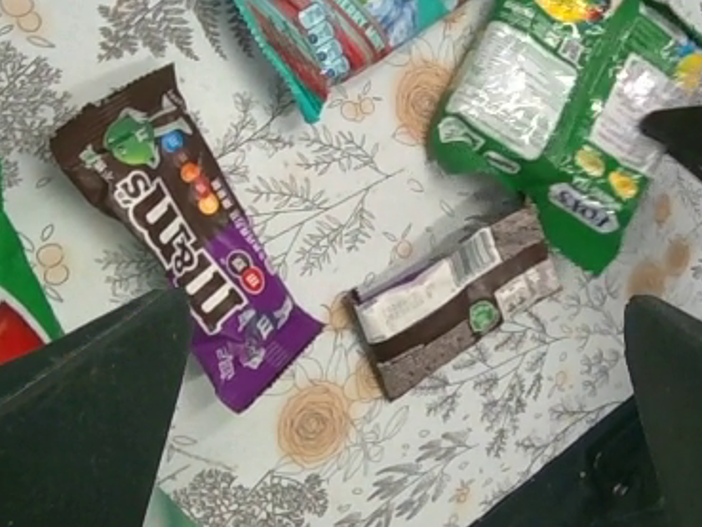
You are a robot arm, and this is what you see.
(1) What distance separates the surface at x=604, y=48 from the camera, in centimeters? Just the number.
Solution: 39.7
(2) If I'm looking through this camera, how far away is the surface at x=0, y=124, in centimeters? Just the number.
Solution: 28.6
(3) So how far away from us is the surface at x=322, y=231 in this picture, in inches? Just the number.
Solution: 14.3
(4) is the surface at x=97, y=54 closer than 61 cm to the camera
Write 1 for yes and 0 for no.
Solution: 1
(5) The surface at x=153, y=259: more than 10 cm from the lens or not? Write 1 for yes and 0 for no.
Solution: 1
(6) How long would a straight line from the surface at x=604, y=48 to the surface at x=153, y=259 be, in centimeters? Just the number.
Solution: 26.2
